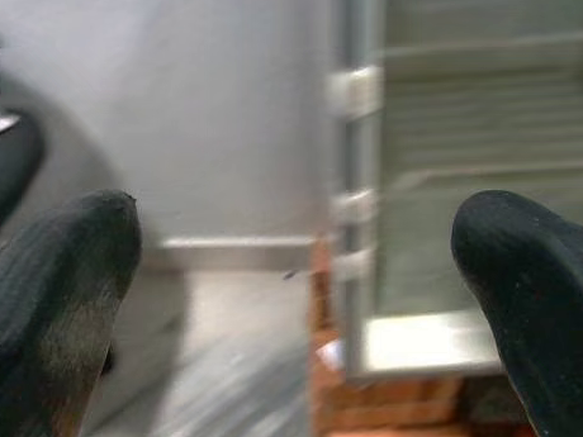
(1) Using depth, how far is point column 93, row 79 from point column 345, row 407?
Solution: ~71.3 cm.
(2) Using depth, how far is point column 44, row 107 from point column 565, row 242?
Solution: ~104.2 cm.
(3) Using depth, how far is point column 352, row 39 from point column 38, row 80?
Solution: ~73.5 cm.
